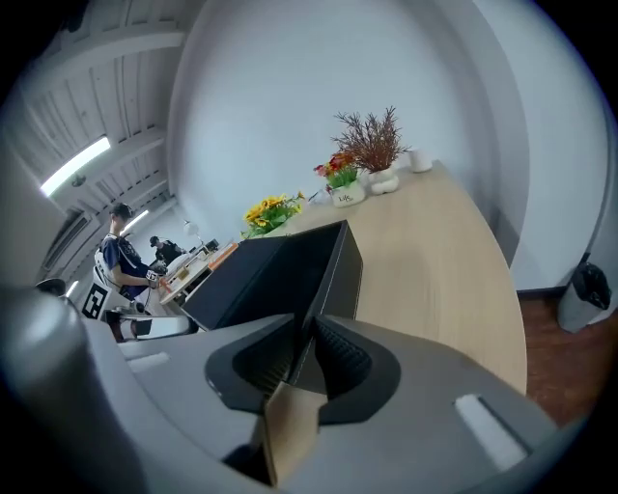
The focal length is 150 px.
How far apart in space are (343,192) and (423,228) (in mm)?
302

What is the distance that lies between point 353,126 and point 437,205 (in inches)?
12.71

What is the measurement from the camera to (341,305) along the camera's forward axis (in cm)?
14.5

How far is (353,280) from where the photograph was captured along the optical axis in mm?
191

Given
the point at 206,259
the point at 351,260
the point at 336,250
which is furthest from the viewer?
the point at 206,259

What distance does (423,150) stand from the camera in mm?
393

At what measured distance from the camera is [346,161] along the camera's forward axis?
0.432m

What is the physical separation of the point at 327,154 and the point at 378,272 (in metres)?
0.822

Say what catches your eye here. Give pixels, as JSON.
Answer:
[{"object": "box", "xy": [276, 275]}]

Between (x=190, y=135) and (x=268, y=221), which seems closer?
(x=268, y=221)

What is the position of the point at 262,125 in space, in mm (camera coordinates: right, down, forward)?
(-343, -858, 852)

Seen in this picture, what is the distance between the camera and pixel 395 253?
0.231 meters

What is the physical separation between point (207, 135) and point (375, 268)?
196.0 centimetres

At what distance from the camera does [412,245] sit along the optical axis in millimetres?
223

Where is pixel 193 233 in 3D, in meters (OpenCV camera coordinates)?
(-1.063, -0.106, 1.126)

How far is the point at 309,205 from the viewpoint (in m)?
0.751

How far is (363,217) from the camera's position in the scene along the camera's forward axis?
1.266 feet

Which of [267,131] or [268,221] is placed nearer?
[268,221]
